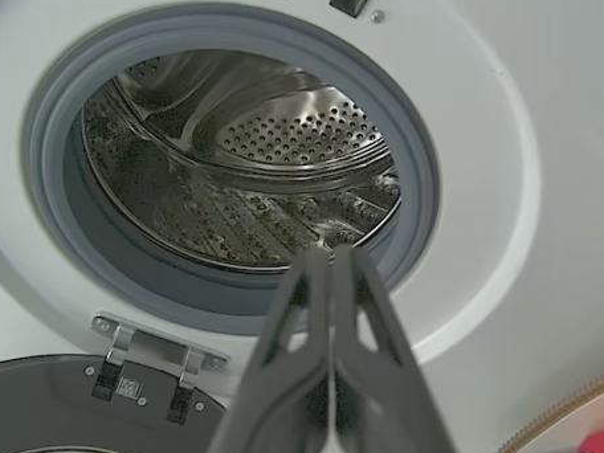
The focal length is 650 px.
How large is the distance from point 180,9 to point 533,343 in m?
0.428

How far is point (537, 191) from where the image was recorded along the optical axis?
19.49 inches

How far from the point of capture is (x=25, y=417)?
1.918ft

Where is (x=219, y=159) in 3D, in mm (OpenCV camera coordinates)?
(-121, -97, 953)

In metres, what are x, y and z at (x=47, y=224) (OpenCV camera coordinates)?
(-0.226, -0.002, 0.585)

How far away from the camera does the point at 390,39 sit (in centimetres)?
44.3

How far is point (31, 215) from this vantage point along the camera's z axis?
1.893ft

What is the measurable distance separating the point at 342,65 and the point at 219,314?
301 millimetres

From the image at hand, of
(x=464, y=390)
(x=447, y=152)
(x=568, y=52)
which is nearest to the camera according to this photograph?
(x=568, y=52)

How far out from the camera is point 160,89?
0.891 metres

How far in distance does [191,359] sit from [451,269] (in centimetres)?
28.5

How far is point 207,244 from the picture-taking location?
74.6 centimetres

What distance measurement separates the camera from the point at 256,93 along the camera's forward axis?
90.4 centimetres

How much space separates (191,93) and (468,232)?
0.484 metres

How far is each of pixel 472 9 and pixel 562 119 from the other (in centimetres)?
10.7

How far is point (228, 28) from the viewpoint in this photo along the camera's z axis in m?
0.448

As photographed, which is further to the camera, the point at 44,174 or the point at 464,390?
the point at 464,390

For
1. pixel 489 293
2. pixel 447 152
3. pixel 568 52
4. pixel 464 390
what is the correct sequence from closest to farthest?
pixel 568 52 → pixel 447 152 → pixel 489 293 → pixel 464 390

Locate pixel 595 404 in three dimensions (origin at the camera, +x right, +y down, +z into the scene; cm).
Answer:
(25.2, 15.4, 55.4)

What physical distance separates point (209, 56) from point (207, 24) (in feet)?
1.373

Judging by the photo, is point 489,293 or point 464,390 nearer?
point 489,293

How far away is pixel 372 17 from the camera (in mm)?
433
